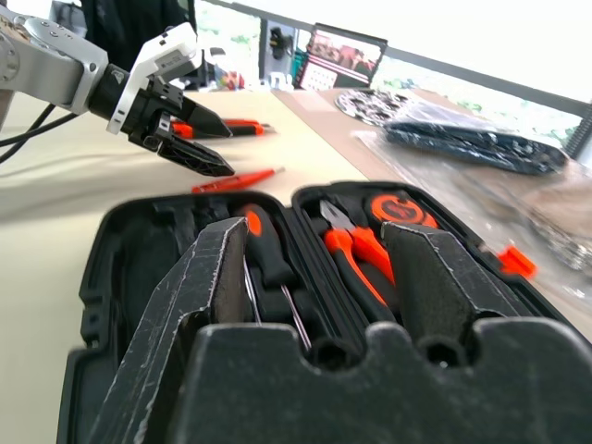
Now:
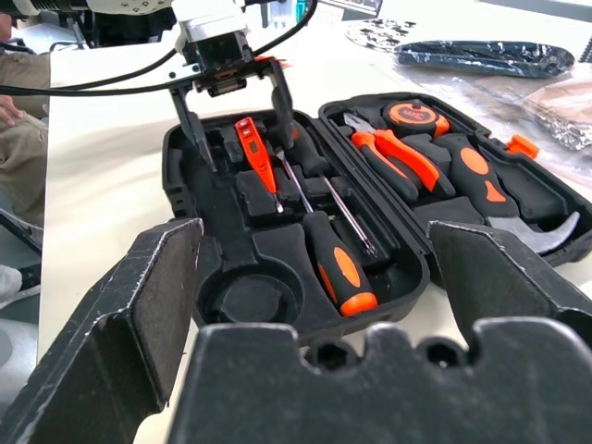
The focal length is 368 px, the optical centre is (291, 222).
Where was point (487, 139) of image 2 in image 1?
[478, 251]
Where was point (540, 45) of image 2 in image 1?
[533, 142]
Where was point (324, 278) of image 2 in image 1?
out of view
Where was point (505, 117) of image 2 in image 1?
[497, 219]
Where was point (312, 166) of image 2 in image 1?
[274, 273]
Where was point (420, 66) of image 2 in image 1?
[409, 146]
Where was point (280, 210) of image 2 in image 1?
hidden
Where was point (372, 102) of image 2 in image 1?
[353, 190]
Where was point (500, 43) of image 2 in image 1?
[492, 134]
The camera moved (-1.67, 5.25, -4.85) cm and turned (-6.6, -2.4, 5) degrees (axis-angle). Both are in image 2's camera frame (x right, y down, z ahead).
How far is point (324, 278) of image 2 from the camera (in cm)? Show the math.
Match in image 1: out of view, so can't triangulate
Estimated depth ≈ 22.4 cm
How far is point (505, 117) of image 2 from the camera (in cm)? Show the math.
Match in image 1: (497, 219)
Lens distortion: small
Corrected for the turn = (497, 219) rotated by (6.6, 2.4, -5) degrees = (517, 156)
Disparity in y = 156 - 117 = 39 px
Pixels from centre = 156 - 222 = -66 px
Depth = (focal length · move down - pixels from centre · move ahead) / disparity = (368 · 5.25 - (-66) · (-4.85)) / 39 = (1932 - 320.1) / 39 = 1611.9 / 39 = 41.3 cm
